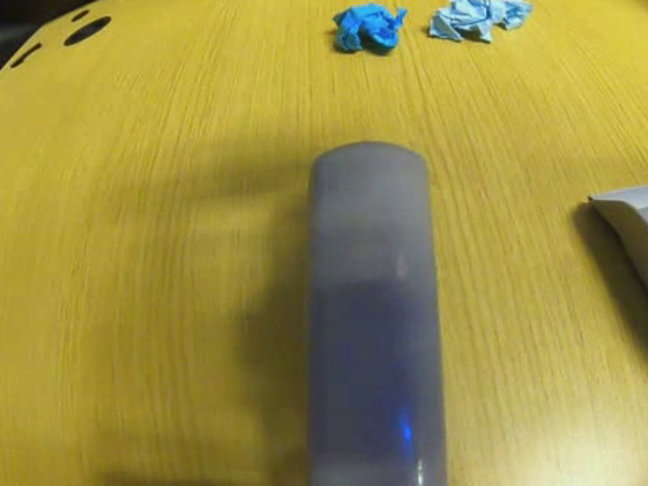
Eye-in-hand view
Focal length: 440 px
<question>Is the camera more than 120 millimeters away from the spot at x=130, y=114? (yes/no)</question>
<answer>yes</answer>
<question>Is the camera more than 200 millimeters away from the spot at x=532, y=307? (yes/no)</question>
<answer>no</answer>
<question>Is the camera more than 500 millimeters away from the spot at x=112, y=282? (yes/no)</question>
<answer>no</answer>
<question>Is the camera more than 460 millimeters away from the spot at x=601, y=101? (yes/no)</question>
<answer>no</answer>
<question>Is the camera more than 110 millimeters away from the spot at x=551, y=255? (yes/no)</question>
<answer>yes</answer>
<question>Is the camera more than 65 millimeters away from the spot at x=347, y=299? (yes/no)</question>
<answer>yes</answer>
